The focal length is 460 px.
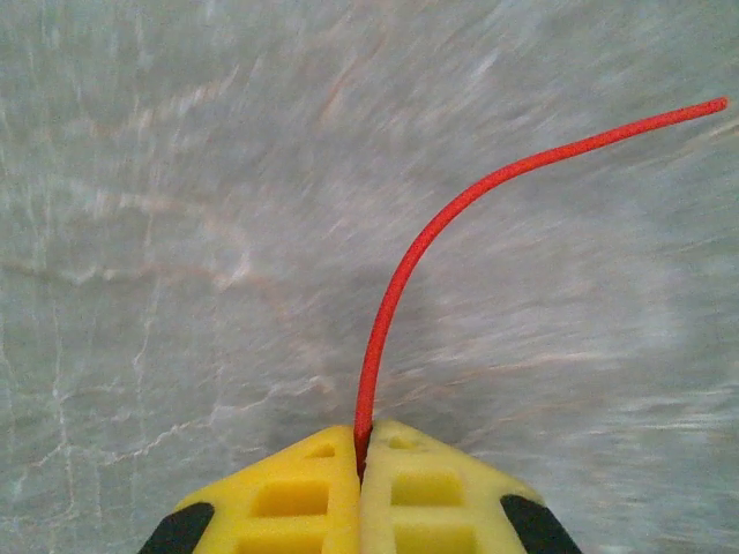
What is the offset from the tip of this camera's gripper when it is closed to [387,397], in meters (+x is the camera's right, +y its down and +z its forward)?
(0.005, -0.002, 0.030)

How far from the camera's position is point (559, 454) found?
0.121m

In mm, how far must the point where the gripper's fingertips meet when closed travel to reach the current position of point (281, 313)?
47

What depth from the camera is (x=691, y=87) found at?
5.03 inches

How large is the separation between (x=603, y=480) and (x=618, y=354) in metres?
0.034

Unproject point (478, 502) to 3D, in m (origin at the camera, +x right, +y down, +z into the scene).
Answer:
(0.016, 0.031, 0.062)

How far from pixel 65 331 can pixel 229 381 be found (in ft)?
0.160

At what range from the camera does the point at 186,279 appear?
127 mm

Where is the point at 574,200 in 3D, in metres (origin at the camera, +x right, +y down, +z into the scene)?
(0.059, -0.022, 0.126)

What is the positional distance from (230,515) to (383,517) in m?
0.020

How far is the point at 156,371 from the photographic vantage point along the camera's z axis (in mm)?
125

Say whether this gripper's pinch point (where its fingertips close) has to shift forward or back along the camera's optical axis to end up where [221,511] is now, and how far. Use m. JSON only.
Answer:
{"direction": "back", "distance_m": 0.033}

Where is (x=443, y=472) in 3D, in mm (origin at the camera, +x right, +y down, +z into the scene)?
(12, 30, 71)

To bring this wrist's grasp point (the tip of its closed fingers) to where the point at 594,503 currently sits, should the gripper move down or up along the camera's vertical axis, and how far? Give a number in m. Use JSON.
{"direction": "down", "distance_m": 0.026}

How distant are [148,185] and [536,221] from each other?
11.0 cm

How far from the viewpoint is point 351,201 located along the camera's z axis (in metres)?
0.127

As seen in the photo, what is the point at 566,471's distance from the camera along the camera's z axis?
0.121m

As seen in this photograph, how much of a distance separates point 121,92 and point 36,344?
0.249 ft

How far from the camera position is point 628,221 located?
0.412 feet

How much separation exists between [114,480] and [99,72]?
0.116 m

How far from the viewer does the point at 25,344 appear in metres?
0.126

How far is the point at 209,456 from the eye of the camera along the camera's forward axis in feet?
0.404
